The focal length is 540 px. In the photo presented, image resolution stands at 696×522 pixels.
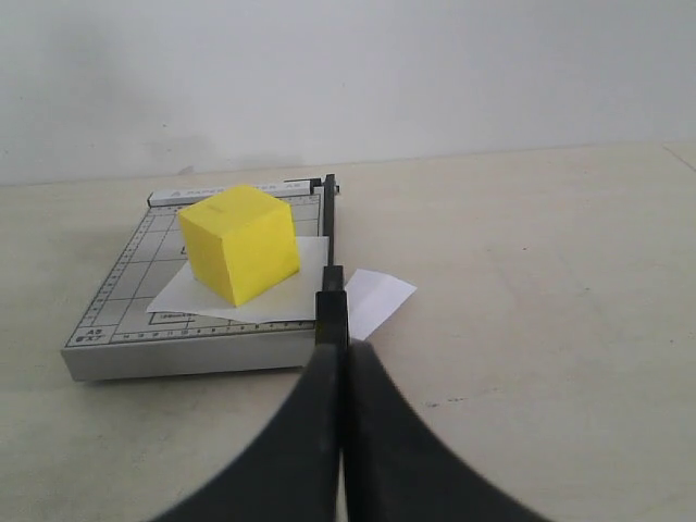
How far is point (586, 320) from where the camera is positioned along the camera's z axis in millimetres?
414

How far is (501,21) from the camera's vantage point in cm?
60.2

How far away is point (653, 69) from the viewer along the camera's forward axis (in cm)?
62.9

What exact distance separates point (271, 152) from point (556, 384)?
45.3 centimetres

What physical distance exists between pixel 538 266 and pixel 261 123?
0.375 meters

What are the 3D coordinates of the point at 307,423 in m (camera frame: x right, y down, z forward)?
(-0.005, 0.030, 0.084)

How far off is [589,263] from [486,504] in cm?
45.7

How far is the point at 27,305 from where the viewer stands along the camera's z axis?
483 millimetres

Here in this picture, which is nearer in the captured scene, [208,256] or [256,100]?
[208,256]

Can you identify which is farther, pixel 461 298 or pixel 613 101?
pixel 613 101

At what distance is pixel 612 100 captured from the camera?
25.59 inches

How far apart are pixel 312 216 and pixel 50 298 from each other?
0.247 metres

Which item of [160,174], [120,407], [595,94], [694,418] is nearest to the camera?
[694,418]

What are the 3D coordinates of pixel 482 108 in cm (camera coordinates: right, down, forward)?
(17.0, -14.9, 65.7)

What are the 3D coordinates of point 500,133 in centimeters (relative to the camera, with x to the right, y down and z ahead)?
(19.8, -12.2, 67.4)

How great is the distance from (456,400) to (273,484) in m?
0.314

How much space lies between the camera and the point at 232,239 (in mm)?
377

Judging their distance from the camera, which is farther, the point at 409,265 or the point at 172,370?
the point at 409,265

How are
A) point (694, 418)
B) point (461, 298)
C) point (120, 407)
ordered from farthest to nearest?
point (461, 298)
point (120, 407)
point (694, 418)

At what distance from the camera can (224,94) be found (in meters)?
0.652

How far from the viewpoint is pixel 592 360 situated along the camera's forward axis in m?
0.381

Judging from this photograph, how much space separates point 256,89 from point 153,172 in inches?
7.18

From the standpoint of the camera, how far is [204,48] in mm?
623
